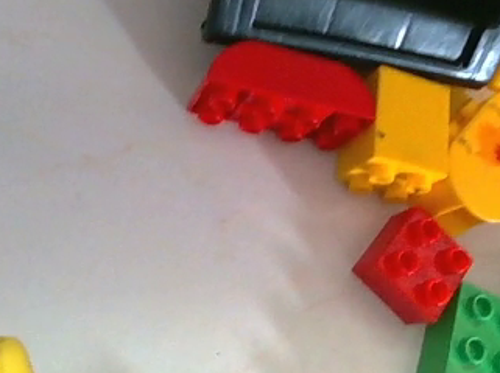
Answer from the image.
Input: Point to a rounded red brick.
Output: [279, 95]
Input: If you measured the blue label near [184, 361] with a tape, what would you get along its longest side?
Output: The camera can't see the blue label from here.
